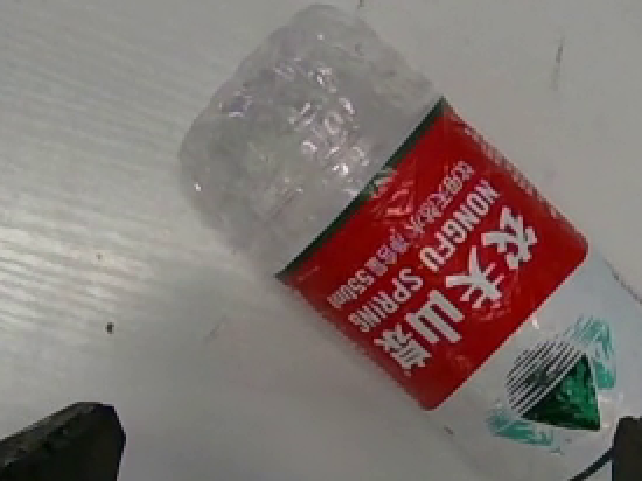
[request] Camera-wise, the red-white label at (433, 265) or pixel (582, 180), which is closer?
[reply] The red-white label at (433, 265), by the look of it.
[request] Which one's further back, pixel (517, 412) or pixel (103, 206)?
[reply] Pixel (103, 206) is deeper.
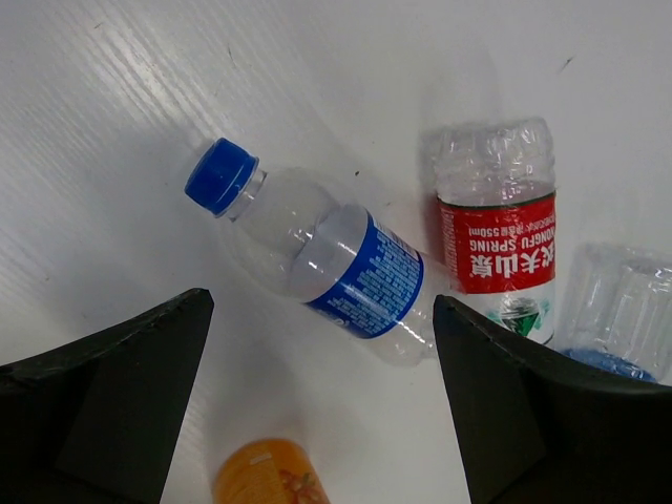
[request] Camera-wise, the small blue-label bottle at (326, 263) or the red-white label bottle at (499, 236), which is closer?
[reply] The small blue-label bottle, by the look of it.
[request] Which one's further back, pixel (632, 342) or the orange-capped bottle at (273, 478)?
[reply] Pixel (632, 342) is deeper.
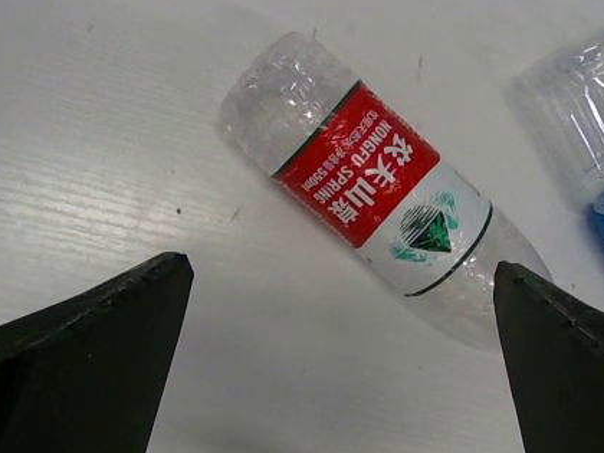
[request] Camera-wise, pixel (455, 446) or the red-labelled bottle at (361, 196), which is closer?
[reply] The red-labelled bottle at (361, 196), by the look of it.
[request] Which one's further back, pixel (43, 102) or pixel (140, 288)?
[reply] Pixel (43, 102) is deeper.
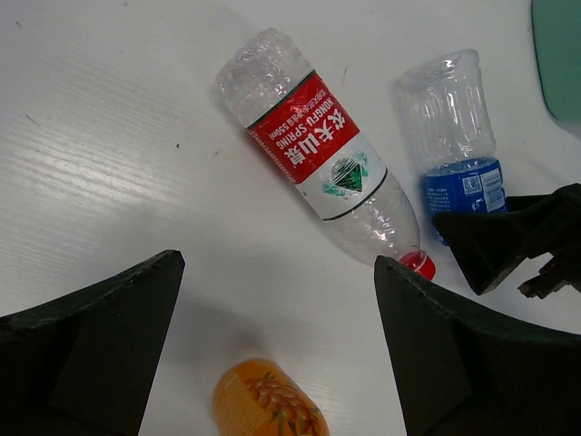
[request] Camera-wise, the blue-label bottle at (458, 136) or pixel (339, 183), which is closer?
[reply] Pixel (339, 183), by the look of it.
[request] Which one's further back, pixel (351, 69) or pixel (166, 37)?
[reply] Pixel (351, 69) is deeper.
